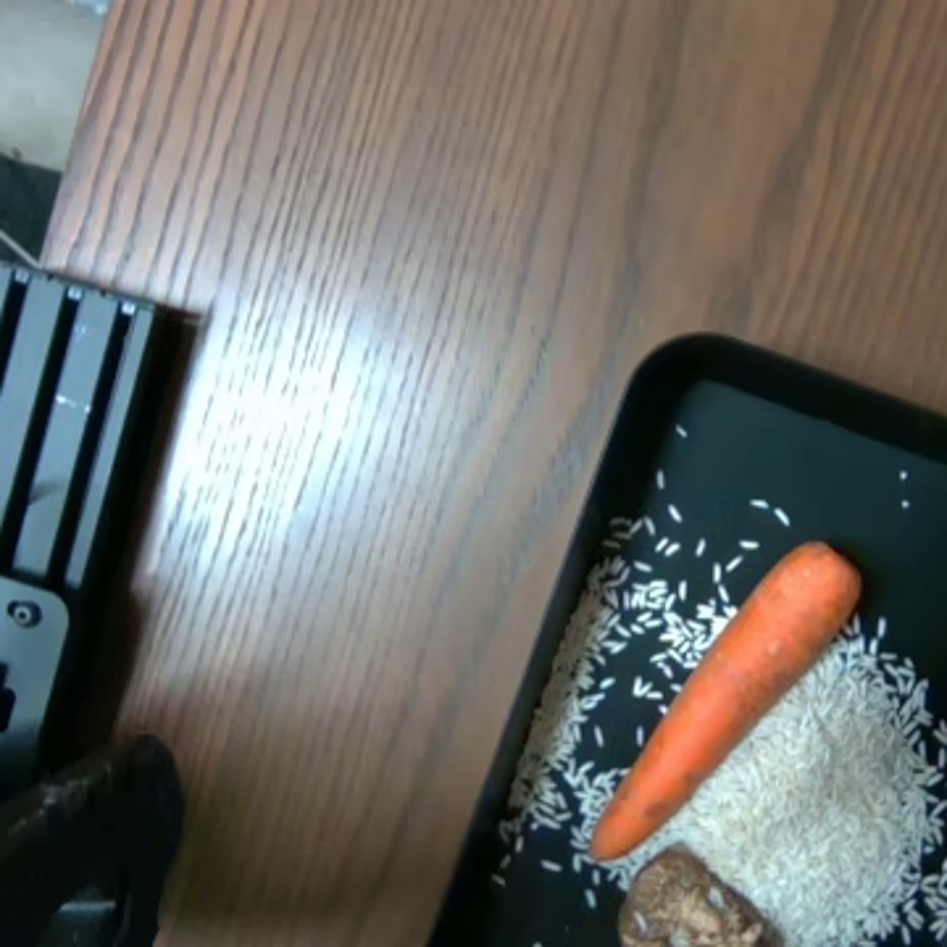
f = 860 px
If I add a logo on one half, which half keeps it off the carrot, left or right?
Left.
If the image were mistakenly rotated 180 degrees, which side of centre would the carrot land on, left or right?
Left.
